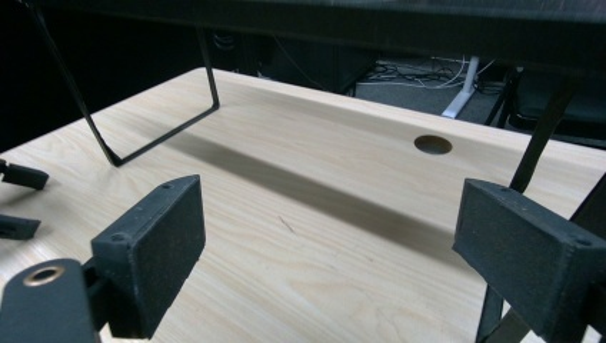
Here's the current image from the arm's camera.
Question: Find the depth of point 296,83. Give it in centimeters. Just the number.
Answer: 189.9

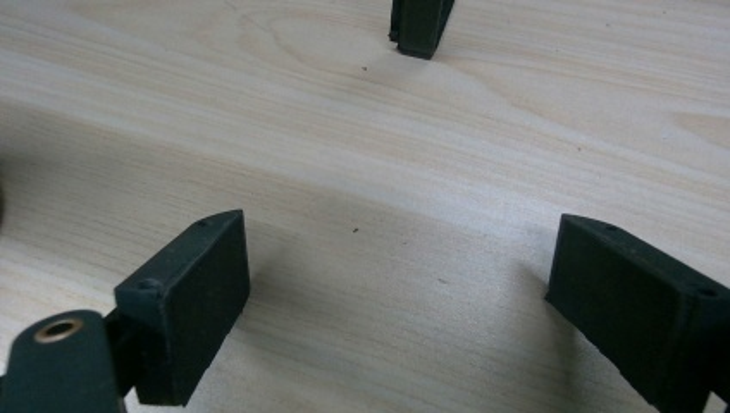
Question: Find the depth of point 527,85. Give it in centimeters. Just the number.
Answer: 13.9

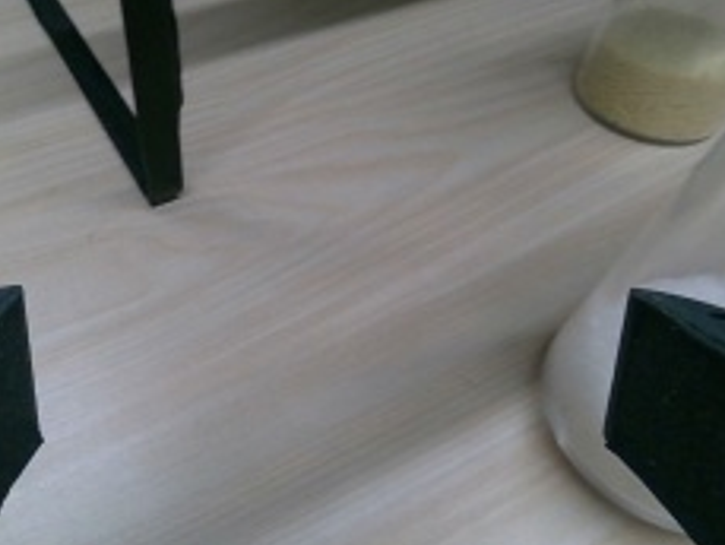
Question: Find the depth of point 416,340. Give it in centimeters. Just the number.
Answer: 21.4

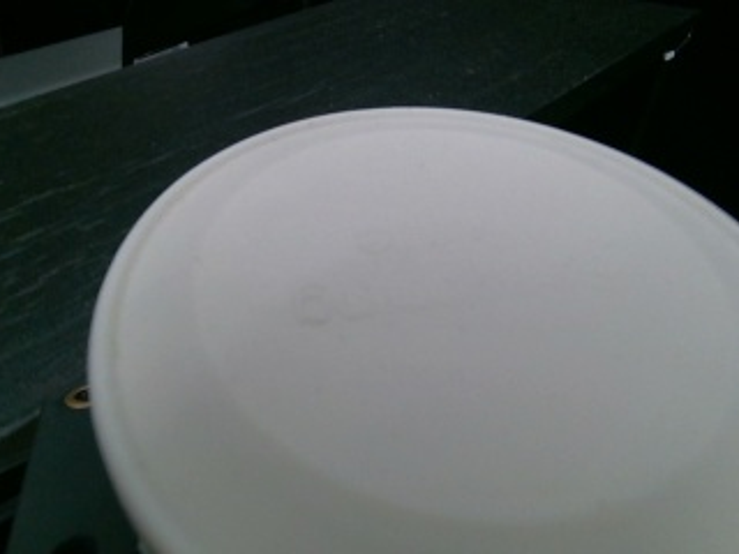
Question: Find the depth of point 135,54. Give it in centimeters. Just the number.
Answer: 93.1

